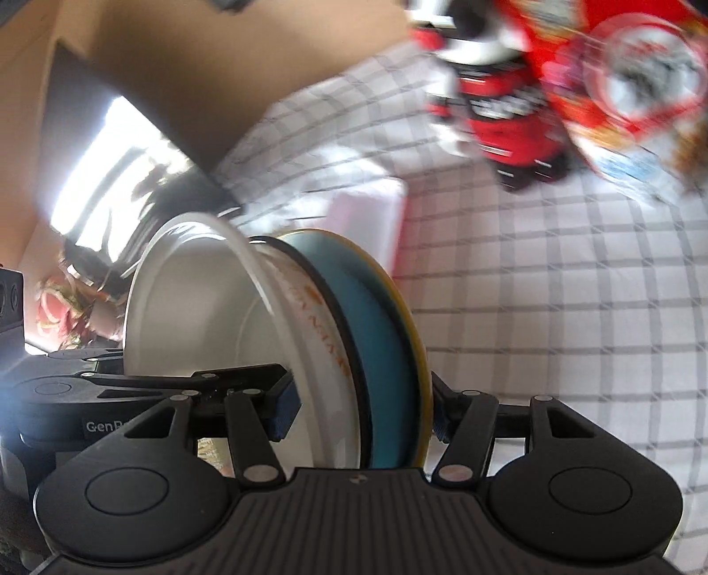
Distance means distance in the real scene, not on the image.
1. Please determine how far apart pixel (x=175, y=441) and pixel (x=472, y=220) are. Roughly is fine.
13 inches.
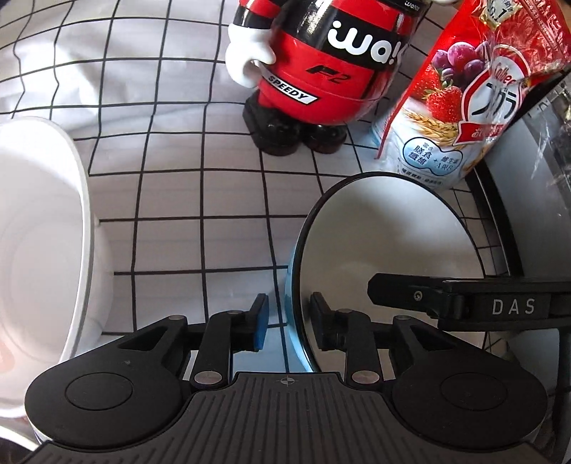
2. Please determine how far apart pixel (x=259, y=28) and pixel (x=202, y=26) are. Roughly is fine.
4 inches.
